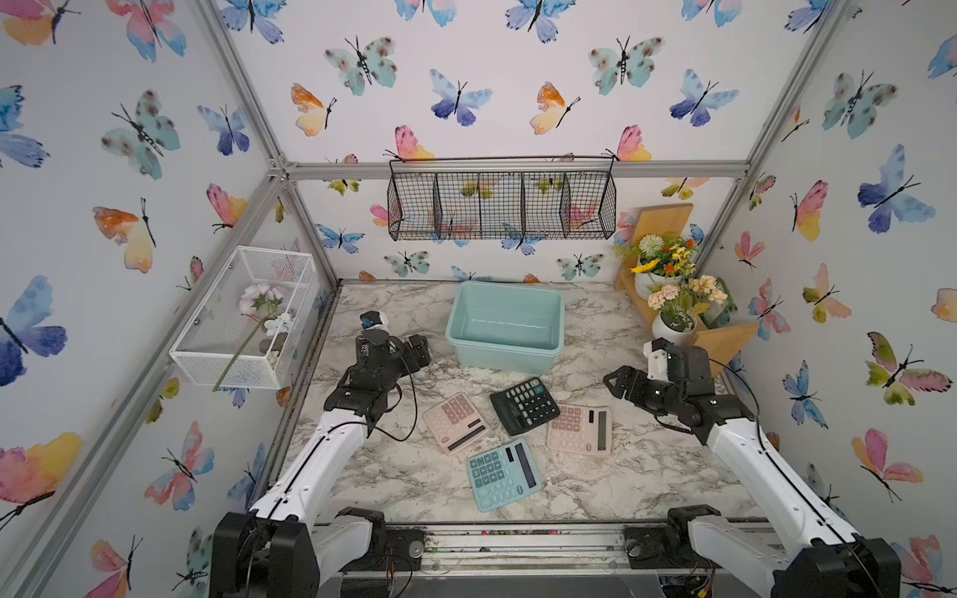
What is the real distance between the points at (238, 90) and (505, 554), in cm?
111.1
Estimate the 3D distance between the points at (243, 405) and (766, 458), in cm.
99.0
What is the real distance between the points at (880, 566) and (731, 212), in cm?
88.5
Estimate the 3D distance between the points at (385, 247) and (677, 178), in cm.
86.6
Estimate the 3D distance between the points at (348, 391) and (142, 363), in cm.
30.6
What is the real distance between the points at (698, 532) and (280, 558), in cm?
61.4
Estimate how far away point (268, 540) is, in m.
0.431
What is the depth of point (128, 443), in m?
0.522
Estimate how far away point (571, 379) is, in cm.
101.1
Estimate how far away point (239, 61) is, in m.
0.780
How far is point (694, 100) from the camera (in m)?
0.860
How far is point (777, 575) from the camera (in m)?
0.453
